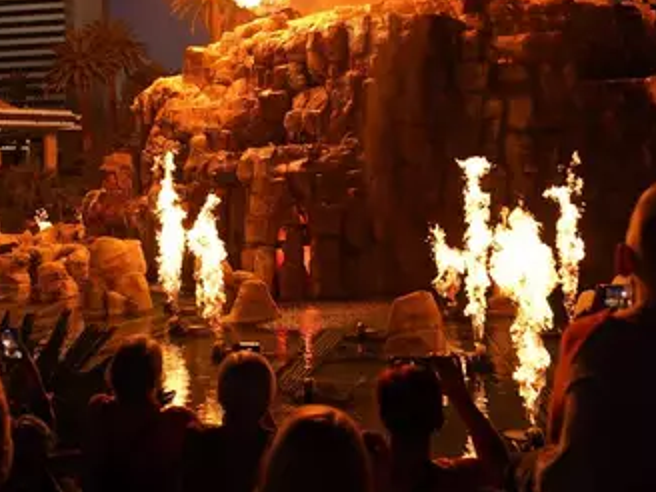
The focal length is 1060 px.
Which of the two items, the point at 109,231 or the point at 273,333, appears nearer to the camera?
the point at 273,333

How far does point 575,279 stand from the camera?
1028 inches

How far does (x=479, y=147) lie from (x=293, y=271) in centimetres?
610

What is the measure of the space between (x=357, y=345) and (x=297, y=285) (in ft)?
26.1

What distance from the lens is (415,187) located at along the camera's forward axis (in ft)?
88.0

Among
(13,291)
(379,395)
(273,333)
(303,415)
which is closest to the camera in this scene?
(303,415)

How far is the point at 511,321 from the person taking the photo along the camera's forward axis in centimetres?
2087

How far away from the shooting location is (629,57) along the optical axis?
99.3 feet

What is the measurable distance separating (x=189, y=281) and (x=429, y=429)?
977 inches

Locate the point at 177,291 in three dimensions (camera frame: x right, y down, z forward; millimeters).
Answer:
(-3671, 1100, 25619)

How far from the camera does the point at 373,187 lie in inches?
1027

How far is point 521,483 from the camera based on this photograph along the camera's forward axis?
2.47m

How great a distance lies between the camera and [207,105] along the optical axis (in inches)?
1236

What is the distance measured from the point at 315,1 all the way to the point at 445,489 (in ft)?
139

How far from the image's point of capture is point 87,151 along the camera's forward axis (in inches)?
2409

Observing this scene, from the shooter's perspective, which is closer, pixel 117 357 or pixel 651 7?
pixel 117 357

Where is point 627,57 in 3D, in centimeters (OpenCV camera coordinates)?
(832, -530, 3022)

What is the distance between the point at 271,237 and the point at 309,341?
7.21 metres

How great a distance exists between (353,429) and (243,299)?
17.8 meters

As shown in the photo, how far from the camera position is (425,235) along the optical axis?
26625 mm

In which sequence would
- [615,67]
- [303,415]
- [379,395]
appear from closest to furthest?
[303,415]
[379,395]
[615,67]

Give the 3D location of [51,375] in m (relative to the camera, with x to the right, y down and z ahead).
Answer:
(-2.06, 0.96, 7.78)

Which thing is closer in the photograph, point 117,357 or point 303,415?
point 303,415
